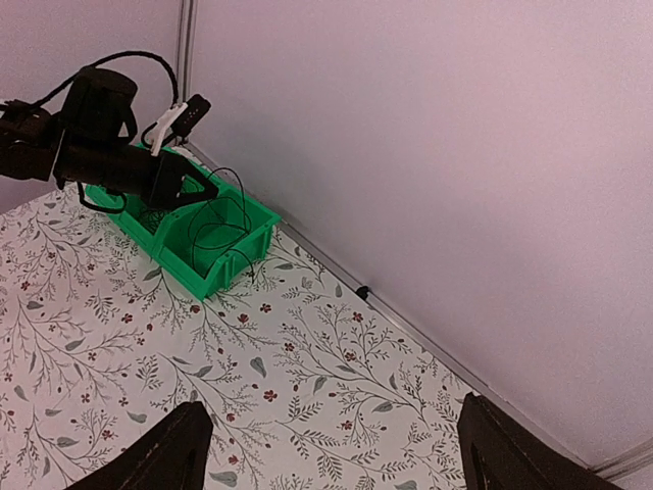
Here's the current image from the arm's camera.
Point (419, 452) has a depth from the camera of 15.7 inches.
Point (392, 190) has a depth from the camera of 19.7 inches.
Point (429, 317) has a depth from the camera of 21.6 inches.
Point (413, 313) has a depth from the camera of 22.4 inches.
Point (545, 259) has a depth from the camera of 14.9 inches.
Point (115, 174) has a depth from the camera of 12.9 inches.
